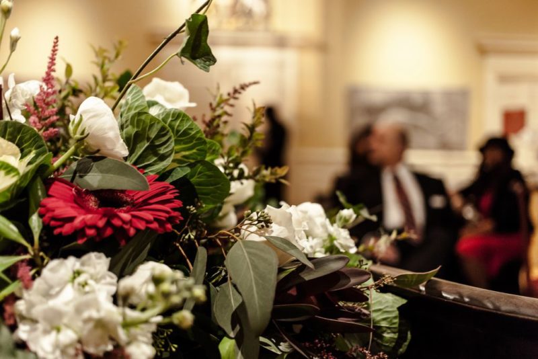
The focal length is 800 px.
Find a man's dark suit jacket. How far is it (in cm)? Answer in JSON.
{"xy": [434, 220], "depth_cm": 466.6}
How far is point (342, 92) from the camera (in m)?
7.077
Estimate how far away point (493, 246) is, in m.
4.634
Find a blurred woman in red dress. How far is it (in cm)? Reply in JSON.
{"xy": [492, 216], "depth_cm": 474.4}
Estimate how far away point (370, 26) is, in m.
7.087
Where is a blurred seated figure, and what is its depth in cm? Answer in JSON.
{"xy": [402, 204], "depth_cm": 465.5}
